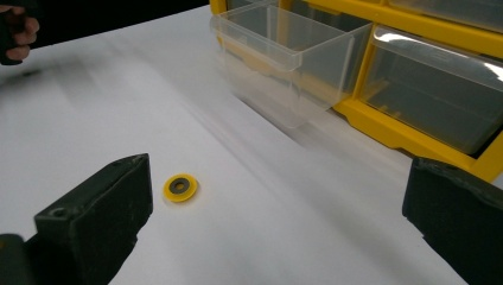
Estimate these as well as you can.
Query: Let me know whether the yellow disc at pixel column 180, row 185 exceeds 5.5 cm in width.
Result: No
